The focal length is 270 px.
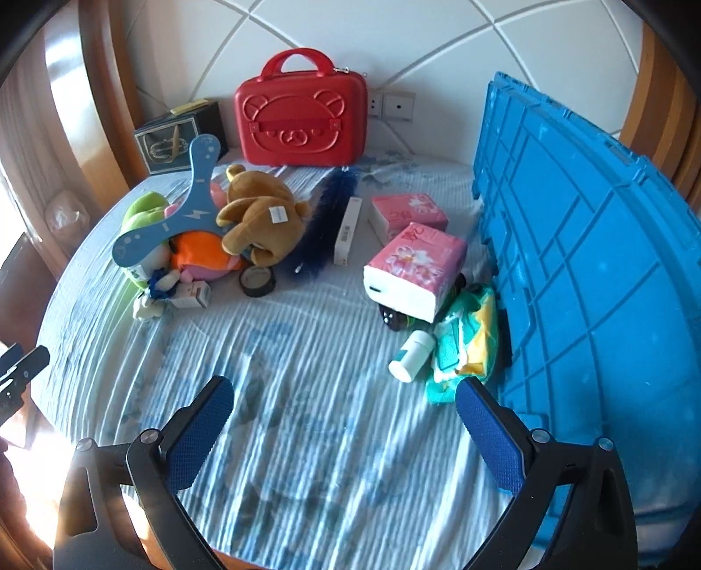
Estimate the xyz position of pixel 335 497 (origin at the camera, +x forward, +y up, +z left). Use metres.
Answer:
(0.229, -0.209, 0.010)

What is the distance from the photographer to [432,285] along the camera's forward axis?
0.26 m

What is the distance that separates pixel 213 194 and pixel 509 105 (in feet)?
1.49

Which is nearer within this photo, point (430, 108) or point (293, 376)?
point (293, 376)

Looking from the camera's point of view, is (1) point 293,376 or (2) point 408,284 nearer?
(2) point 408,284

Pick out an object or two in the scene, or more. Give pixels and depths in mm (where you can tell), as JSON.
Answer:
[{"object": "crate", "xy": [591, 263]}, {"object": "bed", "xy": [306, 351], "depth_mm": 328}, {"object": "case", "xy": [299, 116], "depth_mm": 454}, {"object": "tissue packs", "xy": [416, 259], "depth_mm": 281}, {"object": "bear", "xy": [258, 215], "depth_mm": 310}]

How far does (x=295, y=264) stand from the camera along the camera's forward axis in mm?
372

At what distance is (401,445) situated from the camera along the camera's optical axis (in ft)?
0.86

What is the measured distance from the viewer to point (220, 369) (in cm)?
31.0

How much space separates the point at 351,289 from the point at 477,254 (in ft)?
0.76

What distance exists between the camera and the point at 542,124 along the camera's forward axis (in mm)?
158

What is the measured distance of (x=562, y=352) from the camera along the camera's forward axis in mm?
136

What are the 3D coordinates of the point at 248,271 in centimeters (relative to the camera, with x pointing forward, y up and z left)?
(38.2, 4.1, 14.3)

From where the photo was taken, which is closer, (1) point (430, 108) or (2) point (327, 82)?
(2) point (327, 82)

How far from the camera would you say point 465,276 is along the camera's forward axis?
1.259ft

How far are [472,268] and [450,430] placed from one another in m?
0.26

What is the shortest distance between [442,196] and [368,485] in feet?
1.75

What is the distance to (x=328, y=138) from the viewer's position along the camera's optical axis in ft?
1.61
